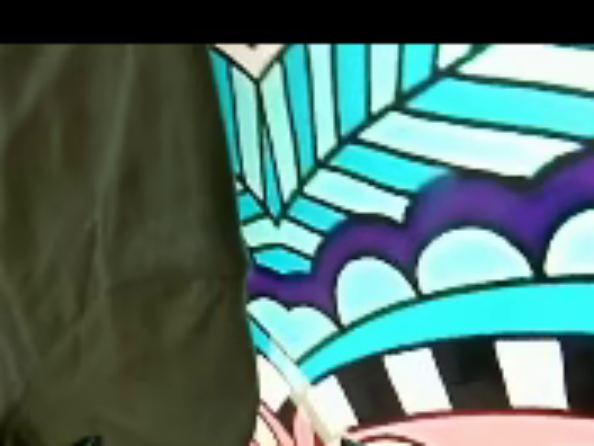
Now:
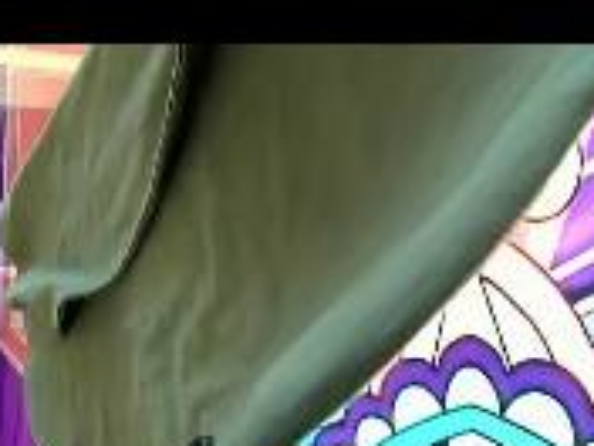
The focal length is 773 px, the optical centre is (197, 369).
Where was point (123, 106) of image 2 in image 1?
out of view
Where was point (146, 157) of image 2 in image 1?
out of view
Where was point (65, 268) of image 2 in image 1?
out of view
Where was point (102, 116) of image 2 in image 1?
out of view
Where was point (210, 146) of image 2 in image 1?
out of view
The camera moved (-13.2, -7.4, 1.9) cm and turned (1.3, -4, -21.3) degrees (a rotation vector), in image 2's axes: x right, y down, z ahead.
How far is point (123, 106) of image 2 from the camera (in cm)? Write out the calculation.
In image 1: out of view, so can't triangulate
Estimated depth ≈ 47.3 cm
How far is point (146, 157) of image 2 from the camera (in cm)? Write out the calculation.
In image 1: out of view, so can't triangulate
Estimated depth ≈ 44.6 cm
